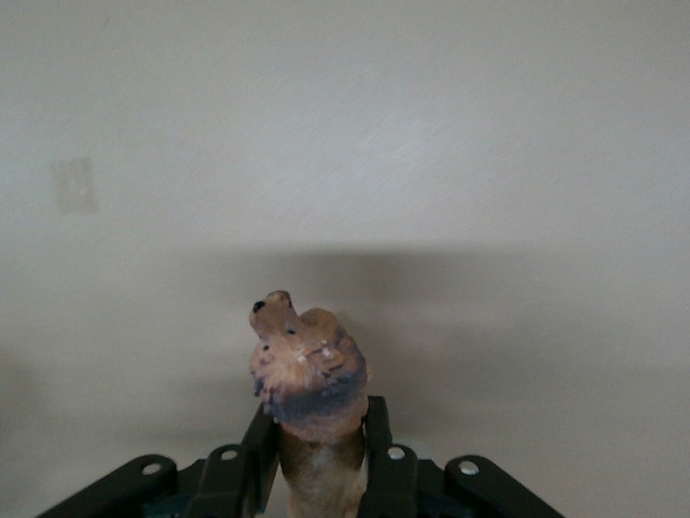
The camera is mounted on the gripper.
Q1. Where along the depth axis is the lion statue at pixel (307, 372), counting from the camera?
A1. The lion statue at pixel (307, 372) has a depth from the camera of 11.2 centimetres.

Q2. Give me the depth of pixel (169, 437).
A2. From the lens, pixel (169, 437) is about 23.8 centimetres away.

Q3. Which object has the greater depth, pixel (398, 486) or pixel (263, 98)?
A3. Of pixel (398, 486) and pixel (263, 98), the one farther from the camera is pixel (263, 98).

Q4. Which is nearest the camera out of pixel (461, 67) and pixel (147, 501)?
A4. In this photo, of pixel (461, 67) and pixel (147, 501), the one closer to the camera is pixel (147, 501).

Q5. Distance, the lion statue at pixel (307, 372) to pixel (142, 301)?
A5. The estimated distance from pixel (142, 301) to the lion statue at pixel (307, 372) is 15.5 centimetres.

